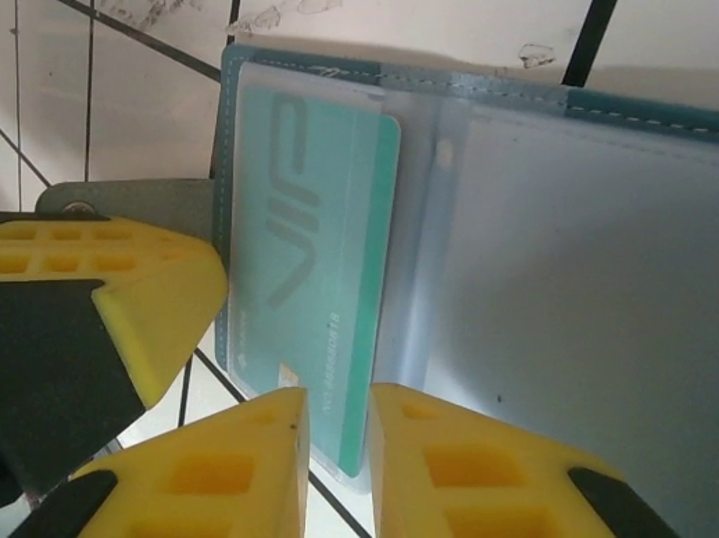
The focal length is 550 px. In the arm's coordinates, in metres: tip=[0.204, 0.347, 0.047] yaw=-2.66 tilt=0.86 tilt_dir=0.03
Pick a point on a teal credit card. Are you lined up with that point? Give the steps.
Teal credit card: at (317, 160)
Where the gripper would land if it went straight down: (429, 368)
Gap right in the image: about -0.029 m
Gap up in the image: about 0.041 m
Image right, in the arm's axes = (cos(yaw), sin(yaw)) = (cos(-2.66), sin(-2.66)) = (-0.886, -0.463)
Image up, in the arm's axes = (-sin(yaw), cos(yaw)) = (0.463, -0.886)
Move = gap right * image right + gap up * image up = -0.029 * (-0.886, -0.463) + 0.041 * (0.463, -0.886) = (0.045, -0.023) m
Goal = tip + move = (0.204, 0.347) + (0.045, -0.023) = (0.249, 0.324) m
Length of the move = sqrt(0.045^2 + (-0.023)^2) = 0.051 m
Lined up (within 0.02 m)? 0.051 >= 0.02, so no
